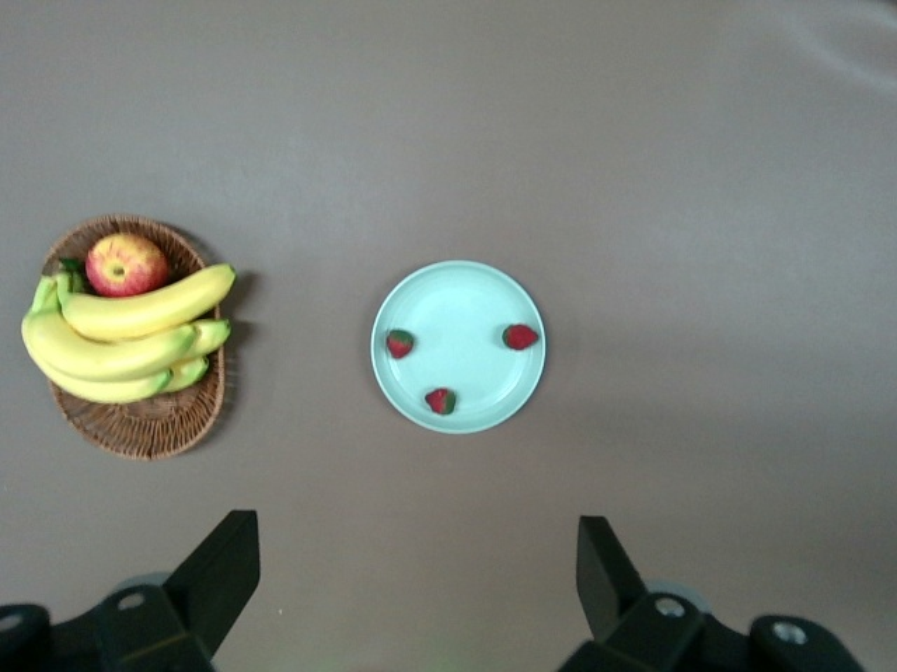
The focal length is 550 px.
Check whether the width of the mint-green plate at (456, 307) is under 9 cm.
no
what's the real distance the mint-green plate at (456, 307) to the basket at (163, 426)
They're about 37.8 cm apart.
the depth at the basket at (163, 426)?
It's roughly 64.6 cm from the lens.
